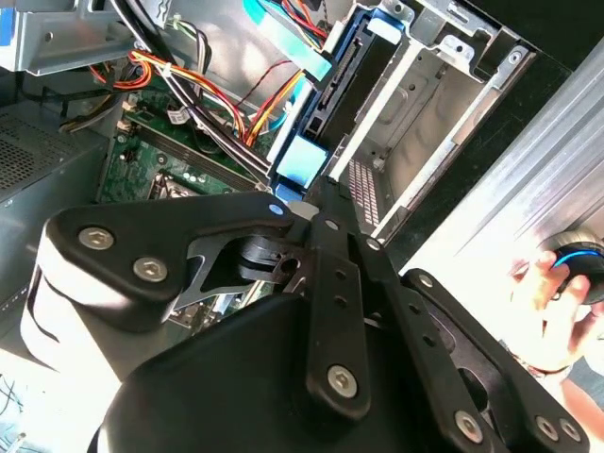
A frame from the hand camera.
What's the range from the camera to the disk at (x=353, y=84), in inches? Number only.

7.8

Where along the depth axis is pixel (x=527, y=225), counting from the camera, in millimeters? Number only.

395

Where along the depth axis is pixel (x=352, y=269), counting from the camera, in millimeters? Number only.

99

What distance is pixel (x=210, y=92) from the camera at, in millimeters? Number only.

267

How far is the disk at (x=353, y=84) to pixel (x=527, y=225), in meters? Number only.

0.299

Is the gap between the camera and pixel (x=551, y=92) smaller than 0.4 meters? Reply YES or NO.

YES.

